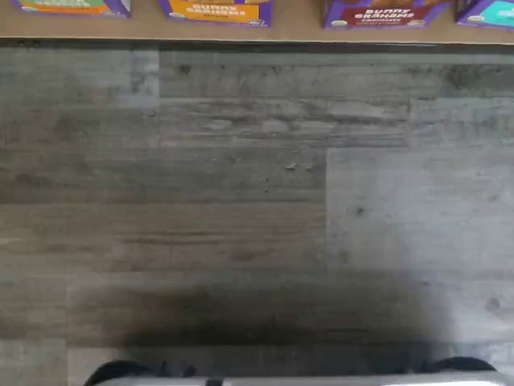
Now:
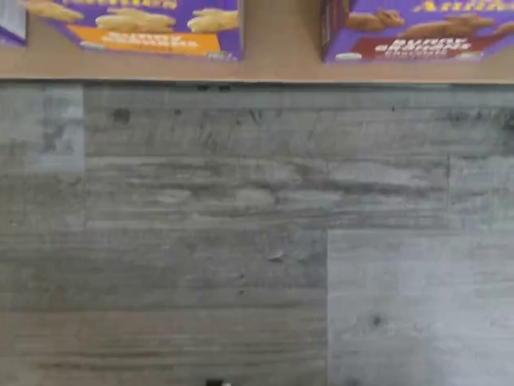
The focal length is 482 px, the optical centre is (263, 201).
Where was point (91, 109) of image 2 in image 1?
[164, 65]
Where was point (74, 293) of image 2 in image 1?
[151, 191]
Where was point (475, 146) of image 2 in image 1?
[427, 90]
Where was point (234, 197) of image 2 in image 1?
[261, 125]
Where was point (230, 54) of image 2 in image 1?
[263, 21]
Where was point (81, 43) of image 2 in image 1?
[170, 14]
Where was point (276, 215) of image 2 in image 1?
[290, 138]
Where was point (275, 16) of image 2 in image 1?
out of view
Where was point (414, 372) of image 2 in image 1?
[386, 248]
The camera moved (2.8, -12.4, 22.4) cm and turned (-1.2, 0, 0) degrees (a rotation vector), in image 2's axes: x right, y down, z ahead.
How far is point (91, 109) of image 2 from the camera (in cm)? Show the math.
In image 1: (164, 65)
Lens distortion: small
With the camera's turn undone = (164, 65) rotated by (1.2, 0, 0) degrees = (163, 54)
Disparity in x = 163 - 91 = 72 px
Pixels from centre = 163 - 263 = -100 px
Depth = (focal length · move right - pixels from centre · move ahead) / disparity = (482 · 2.8 - (-100) · 22.4) / 72 = (1349.6 - (-2240)) / 72 = 3589.6 / 72 = 49.9 cm
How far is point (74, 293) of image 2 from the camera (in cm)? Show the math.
In image 1: (151, 191)
Lens distortion: small
With the camera's turn undone = (151, 191) rotated by (1.2, 0, 0) degrees = (151, 181)
Disparity in y = 181 - 293 = -112 px
Pixels from centre = 181 - 201 = -20 px
Depth = (focal length · move down - pixels from centre · move ahead) / disparity = (482 · (-12.4) - (-20) · 22.4) / (-112) = (-5976.8 - (-448)) / (-112) = -5528.8 / (-112) = 49.4 cm
